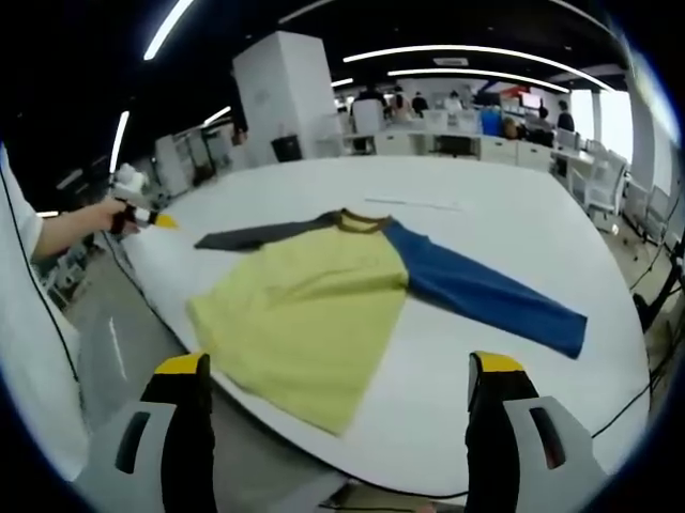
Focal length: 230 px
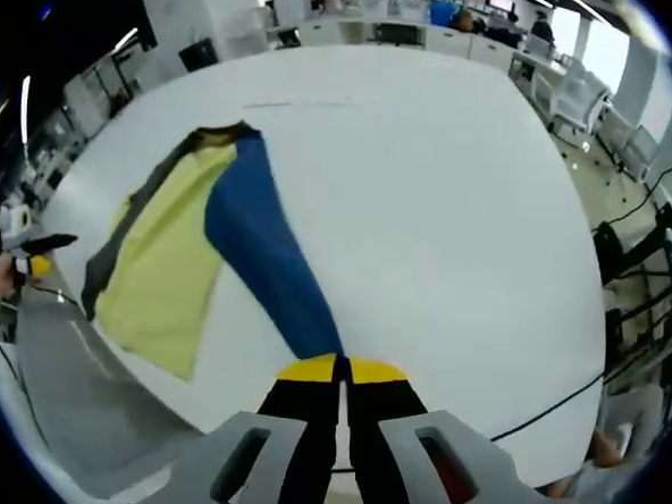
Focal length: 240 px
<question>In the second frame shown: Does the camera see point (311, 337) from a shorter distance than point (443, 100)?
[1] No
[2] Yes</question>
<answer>2</answer>
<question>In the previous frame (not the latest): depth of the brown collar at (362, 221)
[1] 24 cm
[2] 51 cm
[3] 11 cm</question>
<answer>2</answer>
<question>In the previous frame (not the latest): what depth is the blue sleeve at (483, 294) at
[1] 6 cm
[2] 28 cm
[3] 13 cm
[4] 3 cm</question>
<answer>2</answer>
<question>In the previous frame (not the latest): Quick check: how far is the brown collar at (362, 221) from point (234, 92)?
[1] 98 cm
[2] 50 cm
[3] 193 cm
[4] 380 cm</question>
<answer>4</answer>
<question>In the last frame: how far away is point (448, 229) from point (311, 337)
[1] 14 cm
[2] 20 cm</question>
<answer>2</answer>
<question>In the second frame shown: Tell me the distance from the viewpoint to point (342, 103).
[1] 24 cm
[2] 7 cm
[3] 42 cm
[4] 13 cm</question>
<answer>3</answer>
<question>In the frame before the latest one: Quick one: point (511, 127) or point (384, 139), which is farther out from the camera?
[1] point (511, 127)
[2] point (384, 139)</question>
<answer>2</answer>
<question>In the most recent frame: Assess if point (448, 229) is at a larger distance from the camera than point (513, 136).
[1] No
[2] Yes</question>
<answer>1</answer>
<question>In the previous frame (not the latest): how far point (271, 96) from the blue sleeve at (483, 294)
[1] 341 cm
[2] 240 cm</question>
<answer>1</answer>
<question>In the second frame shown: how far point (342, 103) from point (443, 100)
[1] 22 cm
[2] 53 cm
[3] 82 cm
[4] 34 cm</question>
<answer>1</answer>
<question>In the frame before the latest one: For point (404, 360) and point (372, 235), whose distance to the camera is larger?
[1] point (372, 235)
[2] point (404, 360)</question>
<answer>1</answer>
